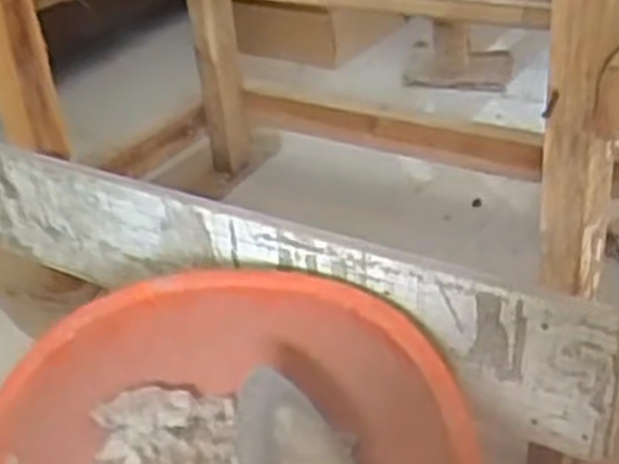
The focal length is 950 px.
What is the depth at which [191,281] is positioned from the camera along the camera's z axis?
87.0cm

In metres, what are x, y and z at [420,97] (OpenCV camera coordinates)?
(0.189, -0.229, 1.638)

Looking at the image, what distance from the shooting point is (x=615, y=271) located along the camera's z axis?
1.11m

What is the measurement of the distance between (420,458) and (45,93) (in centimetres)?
60.2

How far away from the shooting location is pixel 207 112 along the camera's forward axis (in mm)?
1376

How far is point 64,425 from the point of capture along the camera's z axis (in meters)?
0.87

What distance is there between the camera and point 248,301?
2.855 ft

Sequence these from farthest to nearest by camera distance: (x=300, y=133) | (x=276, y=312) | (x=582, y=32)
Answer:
(x=300, y=133), (x=276, y=312), (x=582, y=32)

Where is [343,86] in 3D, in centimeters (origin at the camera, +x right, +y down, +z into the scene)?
(6.5, -27.7, 182.9)

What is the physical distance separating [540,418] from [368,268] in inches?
7.75

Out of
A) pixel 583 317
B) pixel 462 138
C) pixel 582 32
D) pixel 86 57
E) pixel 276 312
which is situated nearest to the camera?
pixel 582 32

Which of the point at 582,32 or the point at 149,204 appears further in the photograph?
the point at 149,204

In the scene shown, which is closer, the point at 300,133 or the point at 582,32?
the point at 582,32

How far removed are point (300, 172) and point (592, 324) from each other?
711 millimetres

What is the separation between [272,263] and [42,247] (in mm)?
363

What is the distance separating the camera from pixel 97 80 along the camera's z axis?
1.65 m

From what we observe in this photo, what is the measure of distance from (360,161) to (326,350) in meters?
0.51

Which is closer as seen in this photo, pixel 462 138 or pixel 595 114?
pixel 595 114

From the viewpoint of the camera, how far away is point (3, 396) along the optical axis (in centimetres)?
83.8

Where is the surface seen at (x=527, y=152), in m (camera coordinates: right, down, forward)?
(0.272, -0.098, 1.191)

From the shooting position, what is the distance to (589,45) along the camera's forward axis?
2.150ft

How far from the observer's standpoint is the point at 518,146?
118.7 cm

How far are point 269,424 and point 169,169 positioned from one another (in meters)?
0.72
